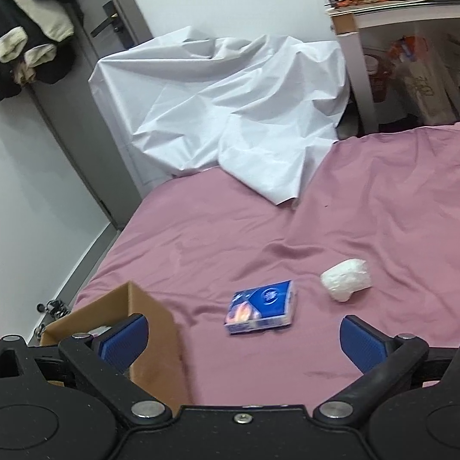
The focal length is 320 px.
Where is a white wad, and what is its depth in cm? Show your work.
Position in the image: (345, 285)
Endpoints: (338, 263), (355, 292)
Span in the image = √((355 - 338)² + (292 - 263)²) = 34 px
Physical span ≈ 3.2 cm
Depth = focal length · physical span / span in the image = 320 · 3.2 / 34 = 30.1 cm
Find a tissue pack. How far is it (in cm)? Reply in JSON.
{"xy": [261, 308], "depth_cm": 32.2}
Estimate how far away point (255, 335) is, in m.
0.326
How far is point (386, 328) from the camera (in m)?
0.257
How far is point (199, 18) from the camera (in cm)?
86.6
